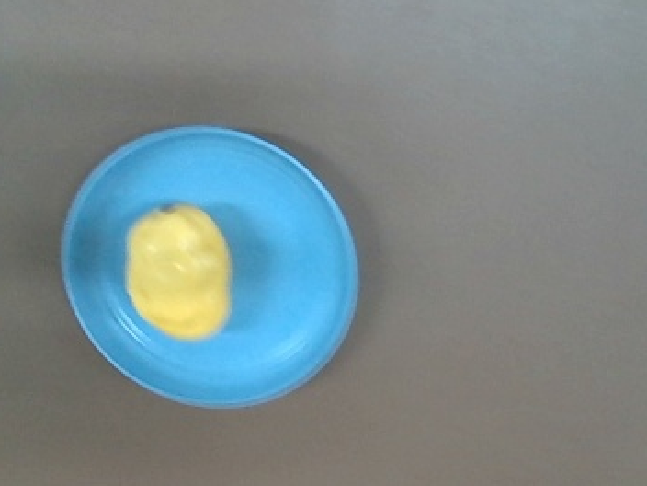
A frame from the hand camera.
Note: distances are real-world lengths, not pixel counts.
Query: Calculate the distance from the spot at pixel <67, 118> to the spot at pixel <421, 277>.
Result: Estimated: 26.0 centimetres.
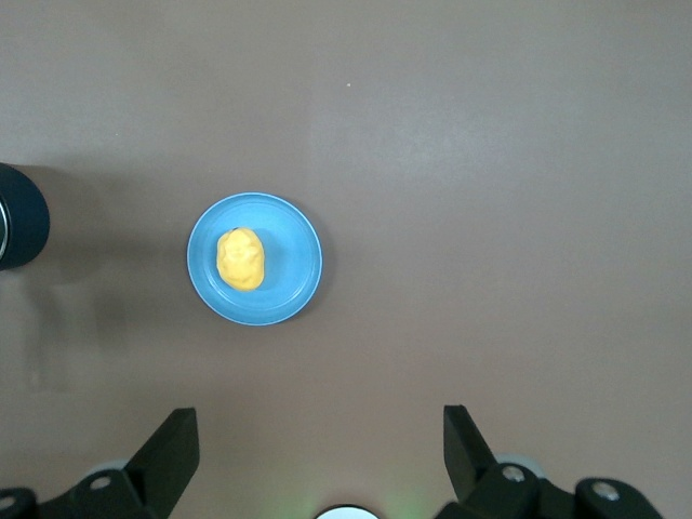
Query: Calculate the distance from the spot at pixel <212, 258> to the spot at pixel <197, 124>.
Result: Estimated: 19.5 centimetres.
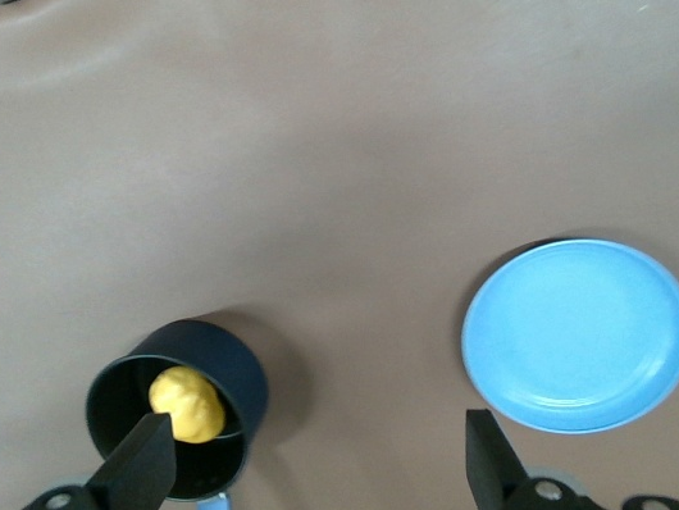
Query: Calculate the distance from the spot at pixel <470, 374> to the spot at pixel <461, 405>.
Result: Estimated: 5.6 centimetres.
